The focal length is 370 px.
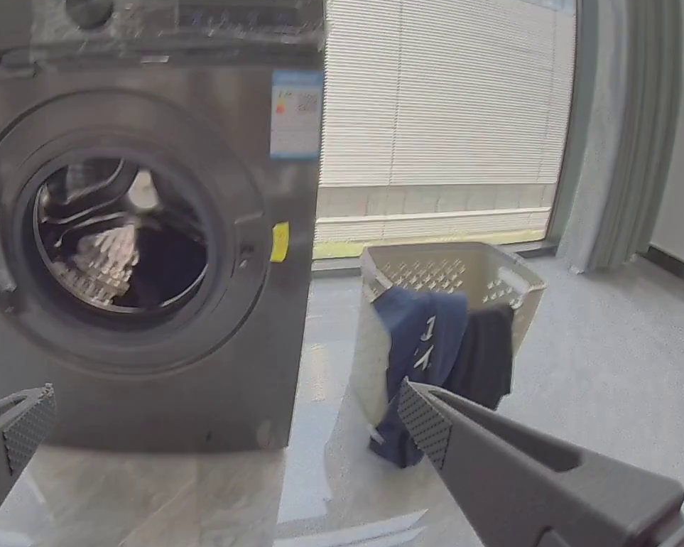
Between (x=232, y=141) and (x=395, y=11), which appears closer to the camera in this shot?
(x=232, y=141)

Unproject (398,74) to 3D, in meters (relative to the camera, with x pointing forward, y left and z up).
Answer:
(1.256, -0.241, 0.705)

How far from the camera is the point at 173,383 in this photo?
57.9cm

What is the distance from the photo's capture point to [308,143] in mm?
464

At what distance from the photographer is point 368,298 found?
2.629ft

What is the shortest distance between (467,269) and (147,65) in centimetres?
88.2

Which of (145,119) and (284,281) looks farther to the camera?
(284,281)

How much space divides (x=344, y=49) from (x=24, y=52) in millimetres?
1075

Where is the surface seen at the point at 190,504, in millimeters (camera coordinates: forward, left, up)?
(601, 245, -441)

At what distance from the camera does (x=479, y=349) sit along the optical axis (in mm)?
728

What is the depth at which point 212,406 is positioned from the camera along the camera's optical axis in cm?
62.9

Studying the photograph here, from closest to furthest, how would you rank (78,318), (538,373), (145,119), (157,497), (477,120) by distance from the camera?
1. (145,119)
2. (78,318)
3. (157,497)
4. (538,373)
5. (477,120)

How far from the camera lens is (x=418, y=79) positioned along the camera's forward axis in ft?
4.246

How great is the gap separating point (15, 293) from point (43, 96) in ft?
1.031

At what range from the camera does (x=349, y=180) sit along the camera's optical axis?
1.380m

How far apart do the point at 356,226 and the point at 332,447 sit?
89.6 centimetres

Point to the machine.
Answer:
[136, 218]

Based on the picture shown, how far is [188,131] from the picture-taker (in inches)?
15.99
